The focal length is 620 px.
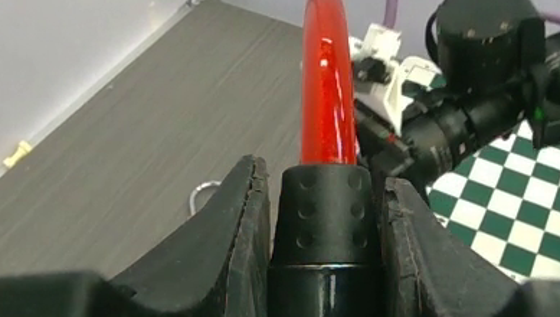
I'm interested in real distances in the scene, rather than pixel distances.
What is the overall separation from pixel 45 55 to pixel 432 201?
55.5 centimetres

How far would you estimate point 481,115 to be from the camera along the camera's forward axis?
43.6 cm

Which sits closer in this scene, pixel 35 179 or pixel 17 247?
pixel 17 247

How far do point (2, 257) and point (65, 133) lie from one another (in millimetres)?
201

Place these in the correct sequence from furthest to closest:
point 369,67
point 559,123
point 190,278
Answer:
point 559,123
point 369,67
point 190,278

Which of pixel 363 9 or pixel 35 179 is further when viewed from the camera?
pixel 363 9

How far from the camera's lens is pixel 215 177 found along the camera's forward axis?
2.730ft

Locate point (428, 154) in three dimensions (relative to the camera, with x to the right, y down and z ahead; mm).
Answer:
(103, -3, 423)

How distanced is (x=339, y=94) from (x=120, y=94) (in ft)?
2.763

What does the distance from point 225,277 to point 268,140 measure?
0.789m

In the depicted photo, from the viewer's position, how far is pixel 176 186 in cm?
82.5

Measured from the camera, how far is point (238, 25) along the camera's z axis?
105.7 centimetres

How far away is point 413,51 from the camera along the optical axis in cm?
100.7

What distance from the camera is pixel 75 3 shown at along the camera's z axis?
889mm

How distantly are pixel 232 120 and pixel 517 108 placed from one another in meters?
0.518

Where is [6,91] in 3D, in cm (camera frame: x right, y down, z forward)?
(-35.0, -8.8, 83.9)

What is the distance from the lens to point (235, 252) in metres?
0.095

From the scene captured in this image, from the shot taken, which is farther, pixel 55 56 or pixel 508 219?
pixel 55 56

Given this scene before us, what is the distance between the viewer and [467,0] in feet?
1.346

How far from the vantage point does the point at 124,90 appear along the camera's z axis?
0.957 meters

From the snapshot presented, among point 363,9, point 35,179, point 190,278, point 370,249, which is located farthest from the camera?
point 363,9

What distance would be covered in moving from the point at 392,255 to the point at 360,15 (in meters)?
0.966

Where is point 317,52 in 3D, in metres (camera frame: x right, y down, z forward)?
(0.010, -0.027, 0.159)
